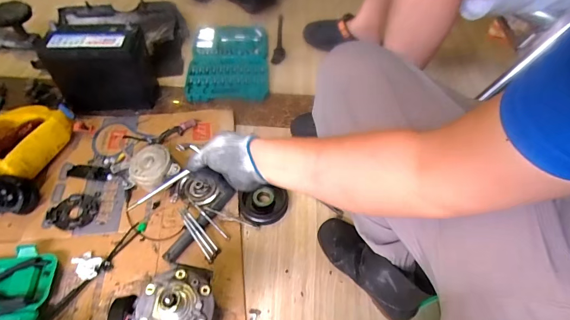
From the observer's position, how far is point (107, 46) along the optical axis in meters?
0.844

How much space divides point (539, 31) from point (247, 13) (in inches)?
40.30

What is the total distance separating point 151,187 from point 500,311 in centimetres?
69.8

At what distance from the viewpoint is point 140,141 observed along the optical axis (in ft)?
2.842

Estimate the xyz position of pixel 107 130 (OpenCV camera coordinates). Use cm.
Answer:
(-48.1, -8.0, 92.8)

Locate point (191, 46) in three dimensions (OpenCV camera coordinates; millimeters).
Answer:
(-322, -391, 1174)

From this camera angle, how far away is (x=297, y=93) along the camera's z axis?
1.127 metres

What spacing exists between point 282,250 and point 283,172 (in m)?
0.348

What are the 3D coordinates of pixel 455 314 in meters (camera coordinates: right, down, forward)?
(0.155, 0.141, 0.310)

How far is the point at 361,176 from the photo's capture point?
1.291 feet

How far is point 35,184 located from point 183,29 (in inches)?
27.69

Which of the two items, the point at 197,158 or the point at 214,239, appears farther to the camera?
the point at 214,239

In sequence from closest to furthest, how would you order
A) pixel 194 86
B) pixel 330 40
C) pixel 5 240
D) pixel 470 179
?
pixel 470 179, pixel 5 240, pixel 194 86, pixel 330 40

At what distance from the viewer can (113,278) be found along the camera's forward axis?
68.5cm

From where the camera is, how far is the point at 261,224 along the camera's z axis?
2.554 ft

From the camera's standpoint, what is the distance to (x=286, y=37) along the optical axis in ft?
4.246

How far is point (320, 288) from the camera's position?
27.68 inches

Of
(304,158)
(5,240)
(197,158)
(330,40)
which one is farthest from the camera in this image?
(330,40)

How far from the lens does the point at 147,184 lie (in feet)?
2.548

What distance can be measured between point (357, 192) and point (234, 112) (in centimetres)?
68.5

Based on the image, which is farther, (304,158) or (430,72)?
(430,72)

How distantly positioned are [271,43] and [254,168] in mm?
873

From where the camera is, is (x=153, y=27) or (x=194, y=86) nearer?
(x=194, y=86)
